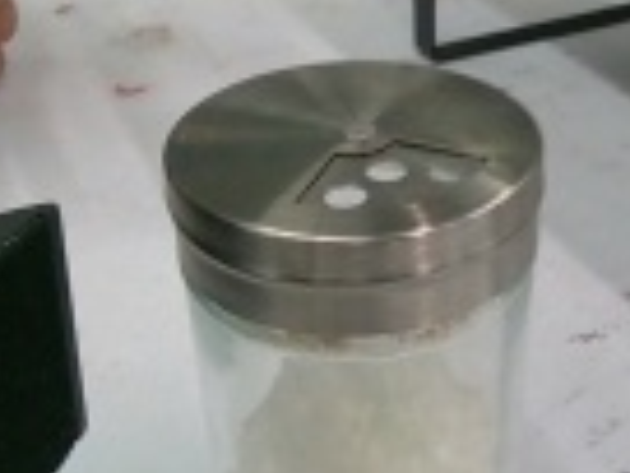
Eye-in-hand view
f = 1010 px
The camera sees the shaker at pixel (359,391) at a depth of 13 centimetres.
Relative to the camera, point (122,303) sits at a depth of 28 centimetres.
The distance between the lens and point (289,229) is 11 centimetres.
For point (391,419) versus point (2,76), closer to the camera is point (391,419).
Of the two, point (67,122) and point (382,428), the farther is point (67,122).
